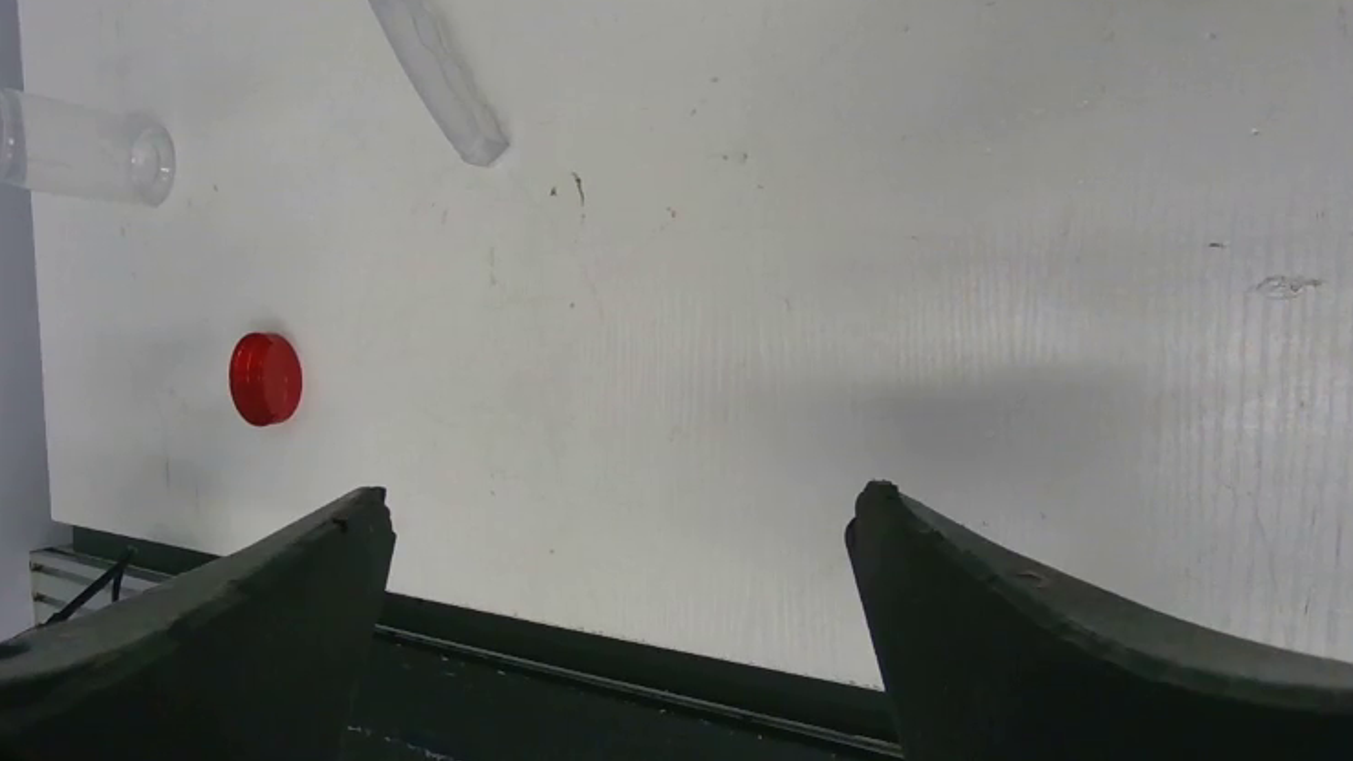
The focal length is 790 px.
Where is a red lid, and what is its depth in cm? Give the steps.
Location: (268, 368)
Edge pixels: (265, 333), (265, 425)
Span in the image = 425 - 333 = 92 px
Actual span: about 6.2 cm
Distance = focal length * actual span / span in the image = 790 * 6.2 / 92 = 53.2 cm
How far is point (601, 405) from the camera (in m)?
0.405
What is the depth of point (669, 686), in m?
0.398
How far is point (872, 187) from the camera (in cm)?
32.8
